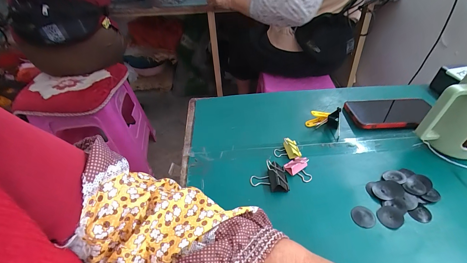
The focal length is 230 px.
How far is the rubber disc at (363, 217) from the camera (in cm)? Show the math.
Opposite edges: (351, 217), (375, 217)
Physical size ≈ 3.1 cm
Apparent size = 375 − 351 = 24 px
Distance from the camera = focal length × physical size / apparent size = 230 × 3.1 / 24 = 29.7 cm
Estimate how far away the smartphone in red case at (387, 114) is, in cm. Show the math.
Opposite edges: (344, 110), (431, 107)
Physical size ≈ 16.4 cm
Apparent size = √((431 − 344)² + (110 − 107)²) = 87 px
Distance from the camera = focal length × physical size / apparent size = 230 × 16.4 / 87 = 43.4 cm
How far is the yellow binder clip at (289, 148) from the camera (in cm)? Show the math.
Opposite edges: (273, 153), (301, 153)
Physical size ≈ 4.5 cm
Apparent size = 301 − 273 = 28 px
Distance from the camera = focal length × physical size / apparent size = 230 × 4.5 / 28 = 37.0 cm
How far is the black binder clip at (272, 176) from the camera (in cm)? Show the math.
Opposite edges: (249, 180), (287, 179)
Physical size ≈ 5.4 cm
Apparent size = √((287 − 249)² + (180 − 179)²) = 38 px
Distance from the camera = focal length × physical size / apparent size = 230 × 5.4 / 38 = 32.7 cm
